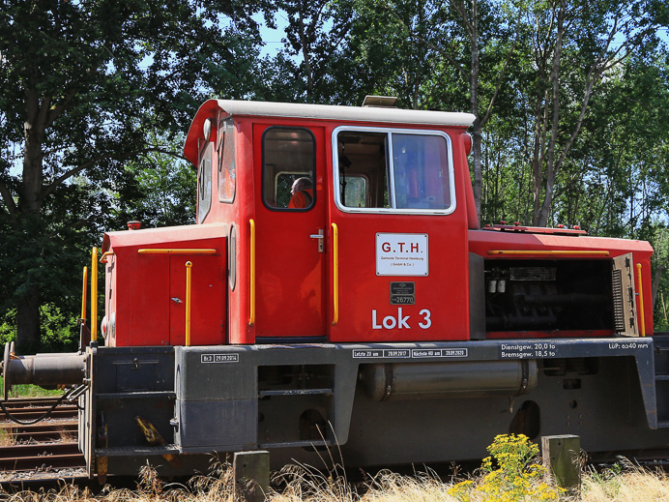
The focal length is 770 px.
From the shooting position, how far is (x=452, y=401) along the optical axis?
718cm

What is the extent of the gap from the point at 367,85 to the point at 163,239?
1934cm

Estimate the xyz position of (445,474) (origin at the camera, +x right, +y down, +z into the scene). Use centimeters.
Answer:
(109, 220, 753)

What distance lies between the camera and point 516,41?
84.8 ft

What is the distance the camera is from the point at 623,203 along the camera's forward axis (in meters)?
37.7

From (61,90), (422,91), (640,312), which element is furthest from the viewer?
(422,91)

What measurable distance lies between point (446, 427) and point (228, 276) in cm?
246

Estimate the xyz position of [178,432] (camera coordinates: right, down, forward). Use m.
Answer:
(-1.22, 1.44, 6.25)

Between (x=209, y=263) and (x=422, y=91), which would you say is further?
(x=422, y=91)

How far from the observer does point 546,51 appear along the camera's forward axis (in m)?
25.7

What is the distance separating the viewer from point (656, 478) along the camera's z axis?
21.5ft

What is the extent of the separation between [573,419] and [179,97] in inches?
679

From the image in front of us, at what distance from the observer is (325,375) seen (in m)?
6.63

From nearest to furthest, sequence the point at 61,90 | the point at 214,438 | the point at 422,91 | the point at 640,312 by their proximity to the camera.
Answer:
the point at 214,438
the point at 640,312
the point at 61,90
the point at 422,91

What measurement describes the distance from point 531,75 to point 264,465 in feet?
77.4

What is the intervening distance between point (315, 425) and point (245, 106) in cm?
284

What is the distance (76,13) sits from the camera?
21.0 metres

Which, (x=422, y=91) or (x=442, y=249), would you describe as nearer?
(x=442, y=249)

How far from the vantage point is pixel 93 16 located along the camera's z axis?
2090 cm

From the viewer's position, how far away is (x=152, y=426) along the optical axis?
651 cm

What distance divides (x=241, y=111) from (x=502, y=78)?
21.6 metres

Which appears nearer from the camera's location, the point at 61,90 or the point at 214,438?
the point at 214,438

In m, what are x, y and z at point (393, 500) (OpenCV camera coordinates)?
(0.44, 1.83, 5.66)
